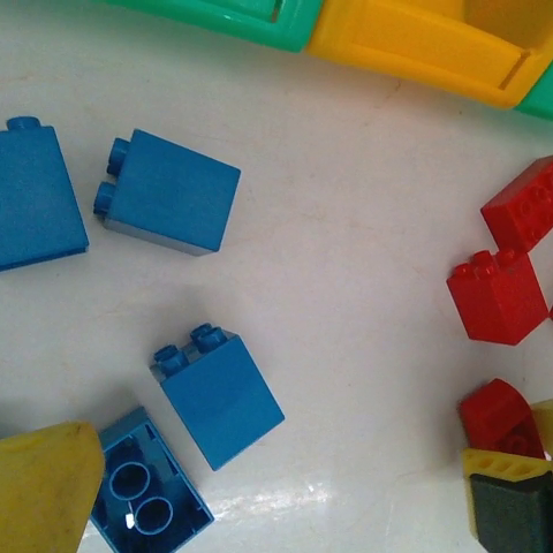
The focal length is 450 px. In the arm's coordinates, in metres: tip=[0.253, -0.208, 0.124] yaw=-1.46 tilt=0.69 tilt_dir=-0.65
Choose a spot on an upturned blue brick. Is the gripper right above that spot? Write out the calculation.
Upturned blue brick: pixel (146, 497)
Spot straight below the gripper: (219, 382)
Error right in the image ≈ -0.023 m
Error up in the image ≈ -0.040 m
Image right, in the arm's axes = (cos(yaw), sin(yaw)) = (cos(-1.46), sin(-1.46)) = (0.111, -0.994)
Image up, in the arm's axes = (-sin(yaw), cos(yaw)) = (0.994, 0.111)
Move = error right · image right + error up · image up = -0.023 · (0.111, -0.994) + (-0.040) · (0.994, 0.111) = (-0.042, 0.018) m
New position = tip + move = (0.253, -0.208) + (-0.042, 0.018) = (0.211, -0.190) m
Length of the move = √((-0.042)² + 0.018²) = 0.046 m
Lined up (within 0.02 m)? 0.046 ≥ 0.02, so no
